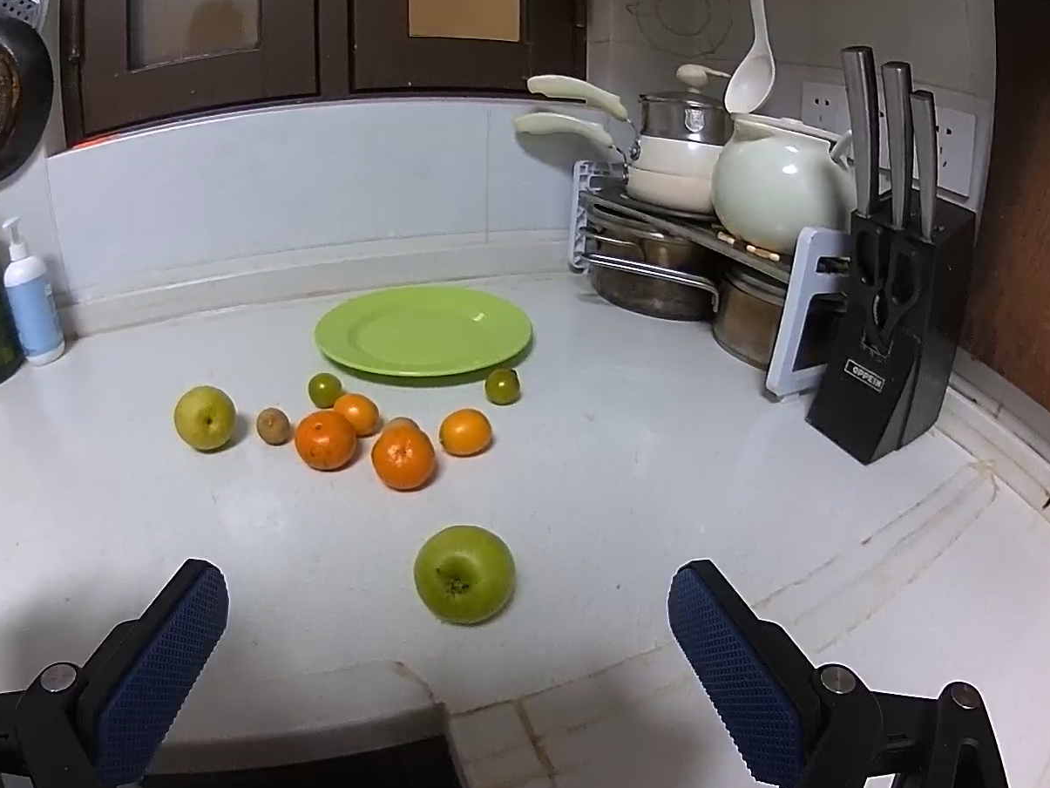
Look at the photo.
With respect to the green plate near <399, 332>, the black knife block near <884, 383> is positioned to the right in the frame.
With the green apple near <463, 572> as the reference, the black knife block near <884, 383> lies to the right in the picture.
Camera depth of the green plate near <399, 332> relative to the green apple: farther.
